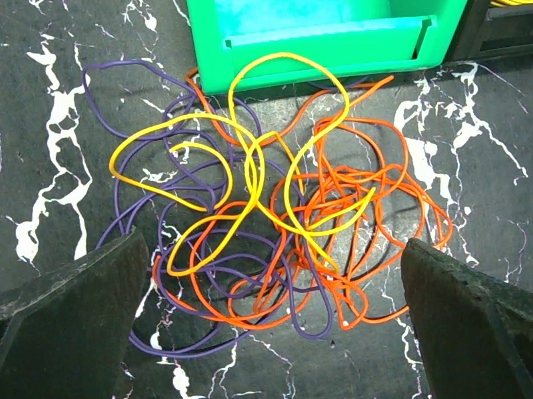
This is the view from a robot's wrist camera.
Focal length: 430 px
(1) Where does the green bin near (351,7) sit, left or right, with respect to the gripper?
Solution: Pretty sure it's right.
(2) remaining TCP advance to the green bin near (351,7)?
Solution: 14.6 cm in the pointing direction.
